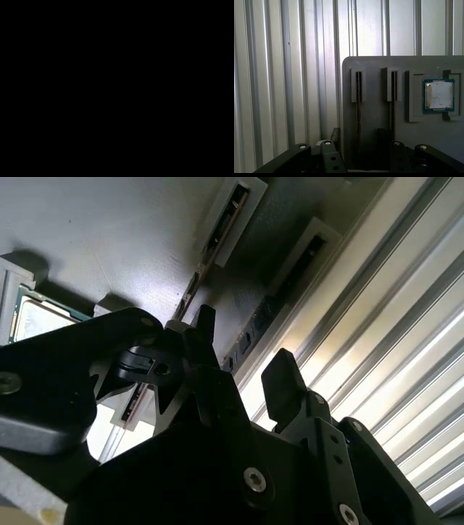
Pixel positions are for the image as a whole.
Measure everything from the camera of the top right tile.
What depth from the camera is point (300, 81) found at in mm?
169

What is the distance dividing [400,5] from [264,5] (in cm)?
16.2

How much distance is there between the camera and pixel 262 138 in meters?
0.171

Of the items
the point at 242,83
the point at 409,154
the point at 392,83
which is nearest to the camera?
the point at 409,154

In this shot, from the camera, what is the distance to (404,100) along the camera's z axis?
0.164 m

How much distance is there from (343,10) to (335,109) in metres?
0.117

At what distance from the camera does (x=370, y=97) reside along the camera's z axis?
0.164 m

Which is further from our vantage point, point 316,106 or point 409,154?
point 316,106

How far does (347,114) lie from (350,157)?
52 millimetres

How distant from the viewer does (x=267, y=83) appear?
16.8cm

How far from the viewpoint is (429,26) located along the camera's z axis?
0.171m

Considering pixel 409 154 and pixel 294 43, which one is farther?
pixel 294 43

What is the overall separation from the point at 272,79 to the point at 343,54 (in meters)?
0.089

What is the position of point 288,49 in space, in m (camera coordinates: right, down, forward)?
(-0.072, -0.045, 0.167)

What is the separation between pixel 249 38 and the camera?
165 mm

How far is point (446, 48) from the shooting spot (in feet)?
0.567

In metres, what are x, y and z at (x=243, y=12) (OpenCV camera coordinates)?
(-0.123, -0.088, 0.164)
